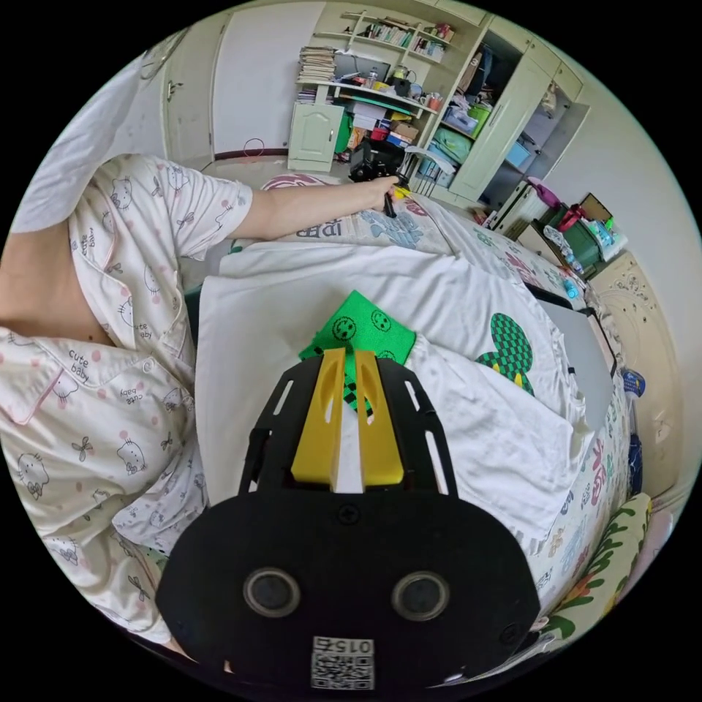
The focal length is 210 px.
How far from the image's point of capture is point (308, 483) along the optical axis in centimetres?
5.8

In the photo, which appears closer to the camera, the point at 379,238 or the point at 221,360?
the point at 221,360

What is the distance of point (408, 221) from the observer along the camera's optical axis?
47.1 centimetres

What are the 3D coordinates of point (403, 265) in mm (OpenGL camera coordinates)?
(99, 170, -362)

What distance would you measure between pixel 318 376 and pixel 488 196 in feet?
11.883

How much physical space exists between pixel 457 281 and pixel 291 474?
453 millimetres

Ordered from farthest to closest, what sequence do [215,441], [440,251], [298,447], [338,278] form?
1. [440,251]
2. [338,278]
3. [215,441]
4. [298,447]

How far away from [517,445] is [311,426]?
0.352 metres

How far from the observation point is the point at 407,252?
0.381 meters

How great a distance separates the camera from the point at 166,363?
22.2 centimetres

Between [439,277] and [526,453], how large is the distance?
14.21 inches

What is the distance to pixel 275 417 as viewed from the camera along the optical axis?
77mm

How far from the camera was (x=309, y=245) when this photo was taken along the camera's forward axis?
0.319m

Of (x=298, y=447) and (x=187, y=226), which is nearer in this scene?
(x=298, y=447)

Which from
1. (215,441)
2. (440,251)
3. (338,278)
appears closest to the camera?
(215,441)

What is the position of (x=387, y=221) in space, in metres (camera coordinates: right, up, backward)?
(0.091, 0.327, -0.443)

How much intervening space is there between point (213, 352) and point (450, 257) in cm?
49.4

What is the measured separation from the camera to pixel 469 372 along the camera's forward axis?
0.885ft

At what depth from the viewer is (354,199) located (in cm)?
36.7

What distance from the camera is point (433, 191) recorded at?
6.238 feet

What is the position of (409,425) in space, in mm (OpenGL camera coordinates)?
(22, -27, -74)

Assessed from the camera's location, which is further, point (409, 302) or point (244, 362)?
point (409, 302)

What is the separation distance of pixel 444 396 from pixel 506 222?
260.0 centimetres
